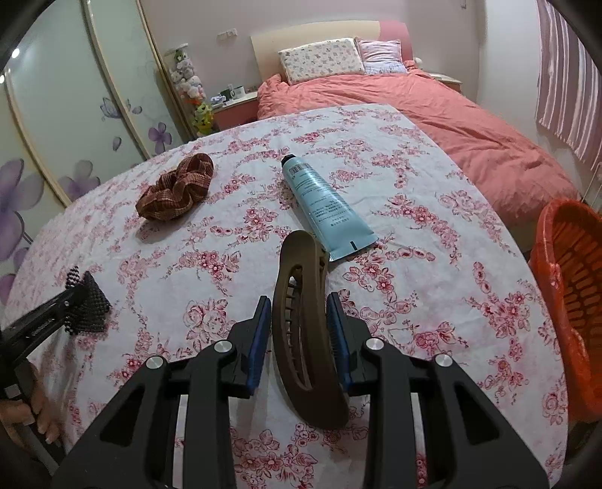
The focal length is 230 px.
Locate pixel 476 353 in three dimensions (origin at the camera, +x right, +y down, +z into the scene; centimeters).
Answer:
(9.6, 6.0, 9.0)

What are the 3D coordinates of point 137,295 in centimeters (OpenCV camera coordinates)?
(-13.8, 4.3, 15.7)

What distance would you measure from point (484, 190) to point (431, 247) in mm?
572

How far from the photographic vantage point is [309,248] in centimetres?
11.7

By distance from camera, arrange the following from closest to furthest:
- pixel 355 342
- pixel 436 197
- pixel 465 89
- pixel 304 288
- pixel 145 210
pixel 355 342 < pixel 304 288 < pixel 436 197 < pixel 145 210 < pixel 465 89

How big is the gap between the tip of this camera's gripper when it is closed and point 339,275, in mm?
30

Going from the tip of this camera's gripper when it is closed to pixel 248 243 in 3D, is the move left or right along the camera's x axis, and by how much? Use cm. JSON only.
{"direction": "left", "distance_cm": 4.0}

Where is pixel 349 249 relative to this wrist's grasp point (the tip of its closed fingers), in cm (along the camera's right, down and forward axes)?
(2.9, -3.3, 1.6)

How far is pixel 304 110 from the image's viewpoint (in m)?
1.053

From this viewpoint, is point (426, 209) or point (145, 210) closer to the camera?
point (426, 209)

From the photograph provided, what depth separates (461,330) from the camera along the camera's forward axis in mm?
101

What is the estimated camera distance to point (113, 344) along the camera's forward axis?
0.424 ft

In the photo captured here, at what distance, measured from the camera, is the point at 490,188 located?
0.489 metres

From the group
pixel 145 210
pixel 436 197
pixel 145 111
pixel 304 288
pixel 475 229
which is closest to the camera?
pixel 304 288

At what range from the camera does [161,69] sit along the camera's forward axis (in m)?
1.361

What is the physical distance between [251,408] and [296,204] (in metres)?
0.151

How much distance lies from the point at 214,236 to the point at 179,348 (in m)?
0.095

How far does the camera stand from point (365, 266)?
0.462 ft

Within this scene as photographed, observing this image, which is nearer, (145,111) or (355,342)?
(355,342)

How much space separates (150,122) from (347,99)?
144.8cm

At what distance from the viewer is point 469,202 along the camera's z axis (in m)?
0.157

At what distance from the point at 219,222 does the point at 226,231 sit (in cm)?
1.6

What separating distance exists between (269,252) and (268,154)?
148mm

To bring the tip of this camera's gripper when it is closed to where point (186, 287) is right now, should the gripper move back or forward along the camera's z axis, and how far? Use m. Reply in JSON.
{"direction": "forward", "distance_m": 0.025}

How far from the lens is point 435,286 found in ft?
0.399

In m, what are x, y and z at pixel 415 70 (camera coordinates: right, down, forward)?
(1.013, -1.535, 1.444)

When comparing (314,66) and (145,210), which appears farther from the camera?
(314,66)
